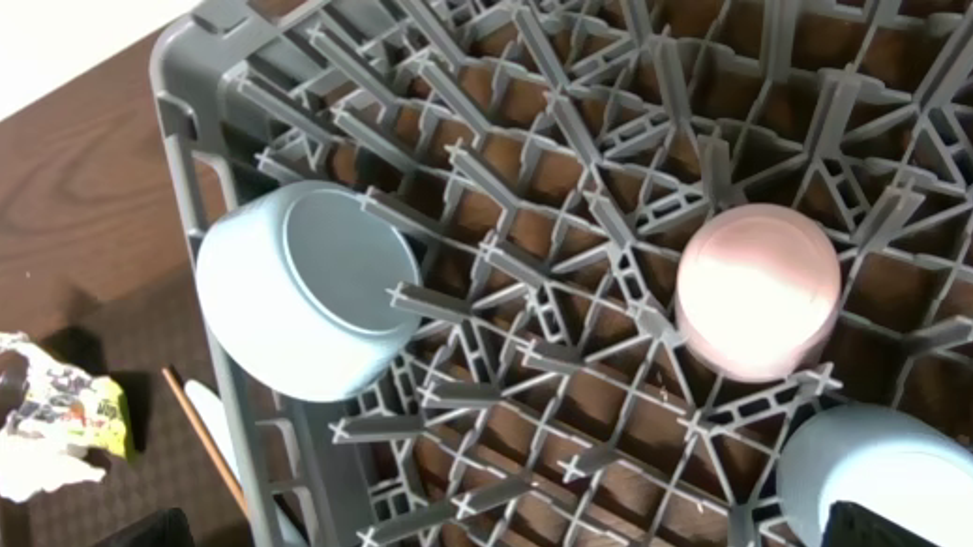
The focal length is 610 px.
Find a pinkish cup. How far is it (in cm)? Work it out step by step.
Location: (756, 278)
Endpoints: (677, 293), (838, 293)
Apparent span = 838 − 677 = 161 px
Actual span ≈ 5.6 cm
Depth = focal length × actual span / apparent span = 610 × 5.6 / 161 = 21.2 cm
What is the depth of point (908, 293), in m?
0.295
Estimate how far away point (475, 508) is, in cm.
27.3
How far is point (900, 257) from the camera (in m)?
0.292
